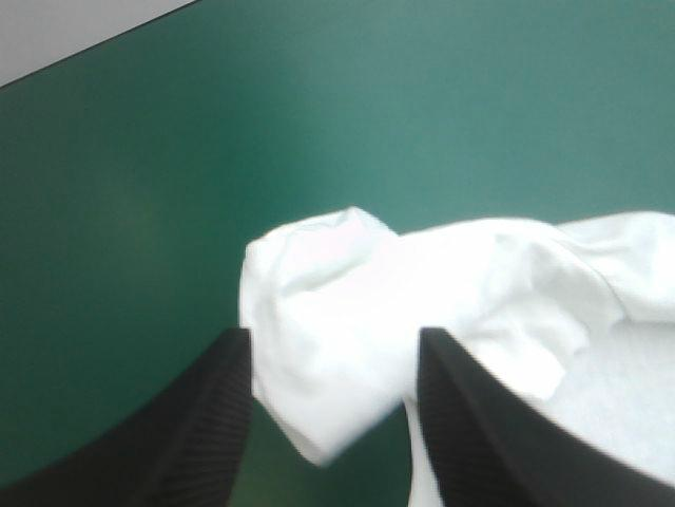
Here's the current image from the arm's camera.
(1) Tell me how far the end effector's fingertips are from the white fabric near [339, 293].
Solution: 5.2 inches from the fingertips.
